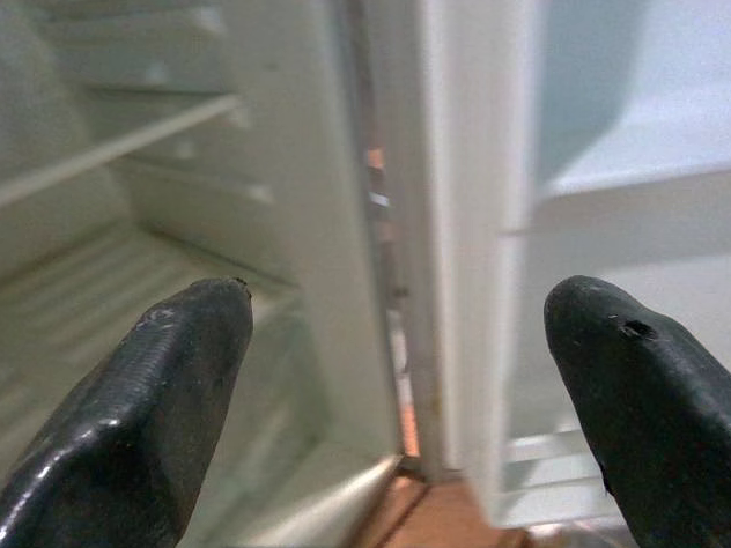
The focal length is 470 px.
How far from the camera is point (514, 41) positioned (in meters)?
0.183

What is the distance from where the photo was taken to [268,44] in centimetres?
29.5

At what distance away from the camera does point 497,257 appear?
25.6 cm

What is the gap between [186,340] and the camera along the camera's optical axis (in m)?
0.070

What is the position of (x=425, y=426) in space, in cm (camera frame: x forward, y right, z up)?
(48.3, 6.2, -15.8)

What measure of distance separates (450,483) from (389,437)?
0.095 meters

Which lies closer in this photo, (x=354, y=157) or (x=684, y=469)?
(x=684, y=469)

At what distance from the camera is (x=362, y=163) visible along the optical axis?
1.028 feet

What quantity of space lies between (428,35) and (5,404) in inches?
14.51

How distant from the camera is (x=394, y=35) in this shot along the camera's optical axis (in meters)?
0.253

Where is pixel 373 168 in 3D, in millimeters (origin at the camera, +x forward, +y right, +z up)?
(313, 5, 71)

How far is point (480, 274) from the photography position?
0.292m

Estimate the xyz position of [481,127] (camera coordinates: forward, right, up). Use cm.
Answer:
(23.4, 5.8, 7.4)

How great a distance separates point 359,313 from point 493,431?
0.147 meters

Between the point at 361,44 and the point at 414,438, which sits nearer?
the point at 361,44

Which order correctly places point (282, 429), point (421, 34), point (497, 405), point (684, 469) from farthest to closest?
point (282, 429)
point (497, 405)
point (421, 34)
point (684, 469)

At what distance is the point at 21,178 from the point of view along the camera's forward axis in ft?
0.877

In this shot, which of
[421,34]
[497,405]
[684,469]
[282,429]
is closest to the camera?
[684,469]

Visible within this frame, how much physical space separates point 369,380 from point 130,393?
428 mm

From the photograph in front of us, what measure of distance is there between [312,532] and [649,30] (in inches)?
19.37

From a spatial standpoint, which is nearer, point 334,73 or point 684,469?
point 684,469

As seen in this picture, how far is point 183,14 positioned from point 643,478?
1.187ft

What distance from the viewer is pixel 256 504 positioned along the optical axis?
0.474 m
